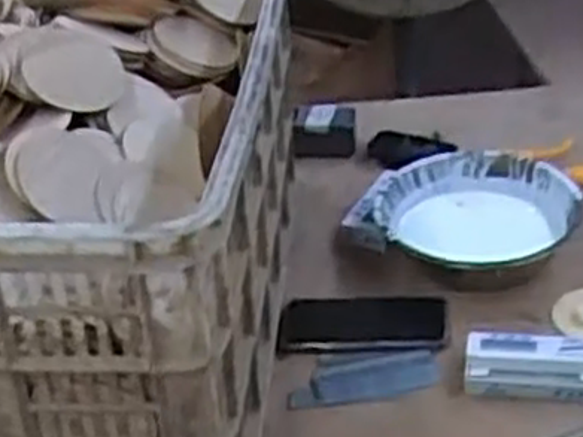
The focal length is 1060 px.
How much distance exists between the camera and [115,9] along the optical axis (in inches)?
37.77

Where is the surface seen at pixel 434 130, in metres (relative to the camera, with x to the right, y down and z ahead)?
(0.180, -0.110, 1.318)

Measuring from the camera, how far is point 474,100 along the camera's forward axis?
1.32 meters

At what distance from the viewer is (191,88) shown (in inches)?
37.77

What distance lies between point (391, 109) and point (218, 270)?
618 mm

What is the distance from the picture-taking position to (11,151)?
0.79 meters

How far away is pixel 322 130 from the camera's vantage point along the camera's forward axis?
1.25m

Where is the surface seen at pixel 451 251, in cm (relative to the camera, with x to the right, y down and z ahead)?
(15.6, 3.2, 102.4)

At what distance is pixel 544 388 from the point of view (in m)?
0.93

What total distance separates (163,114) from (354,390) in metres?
0.30

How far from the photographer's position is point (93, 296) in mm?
721

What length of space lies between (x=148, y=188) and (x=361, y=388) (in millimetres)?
281

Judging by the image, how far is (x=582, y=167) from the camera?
3.883ft

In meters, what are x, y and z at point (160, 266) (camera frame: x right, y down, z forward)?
(-0.084, 0.030, 0.698)

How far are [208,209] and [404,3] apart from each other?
34.10 inches

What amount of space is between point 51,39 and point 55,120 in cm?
8.6

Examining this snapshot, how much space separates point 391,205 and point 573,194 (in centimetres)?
19.3

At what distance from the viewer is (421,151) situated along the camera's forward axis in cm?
117.0
